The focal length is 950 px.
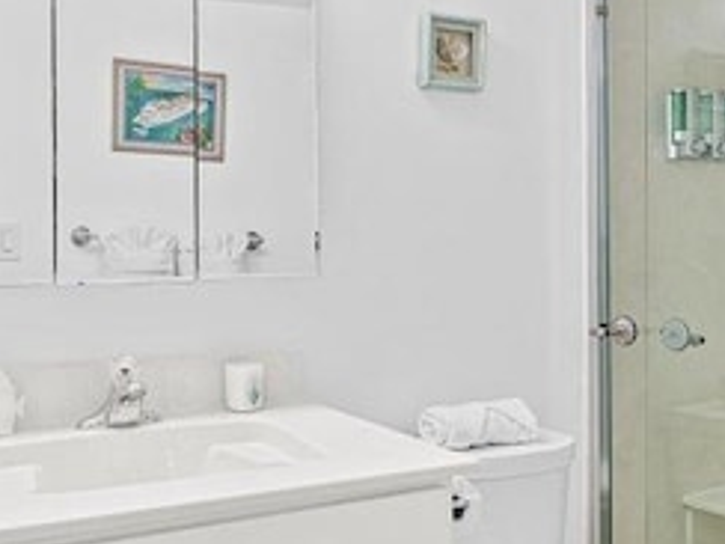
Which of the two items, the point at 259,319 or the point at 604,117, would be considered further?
the point at 604,117

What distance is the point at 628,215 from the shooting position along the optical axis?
7.55ft

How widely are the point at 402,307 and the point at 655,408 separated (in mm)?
683

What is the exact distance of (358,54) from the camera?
1.94m

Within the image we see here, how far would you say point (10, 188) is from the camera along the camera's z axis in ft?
5.04

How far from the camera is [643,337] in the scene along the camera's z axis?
90.1 inches

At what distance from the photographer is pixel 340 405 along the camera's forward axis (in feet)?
6.35

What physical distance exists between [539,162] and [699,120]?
349 mm

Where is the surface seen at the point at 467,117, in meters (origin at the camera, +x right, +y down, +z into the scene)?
(0.22, -0.34, 2.11)

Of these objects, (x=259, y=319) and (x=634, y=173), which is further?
(x=634, y=173)

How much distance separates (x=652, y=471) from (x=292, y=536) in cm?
127

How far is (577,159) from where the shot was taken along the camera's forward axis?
230 centimetres

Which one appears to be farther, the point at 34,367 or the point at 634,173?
the point at 634,173

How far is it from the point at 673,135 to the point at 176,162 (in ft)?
3.79

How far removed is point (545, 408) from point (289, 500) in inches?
44.5

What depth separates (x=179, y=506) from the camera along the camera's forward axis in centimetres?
117

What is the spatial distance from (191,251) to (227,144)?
214 millimetres

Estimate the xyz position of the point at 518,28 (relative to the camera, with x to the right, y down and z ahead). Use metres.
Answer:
(0.35, -0.56, 2.20)

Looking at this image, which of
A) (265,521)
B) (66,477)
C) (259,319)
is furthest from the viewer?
(259,319)

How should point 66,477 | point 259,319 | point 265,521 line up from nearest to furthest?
1. point 265,521
2. point 66,477
3. point 259,319

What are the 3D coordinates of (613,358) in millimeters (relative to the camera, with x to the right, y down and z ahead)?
(581, 202, 2334)

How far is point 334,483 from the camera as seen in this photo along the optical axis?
4.27 feet

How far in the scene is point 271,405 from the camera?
71.6 inches
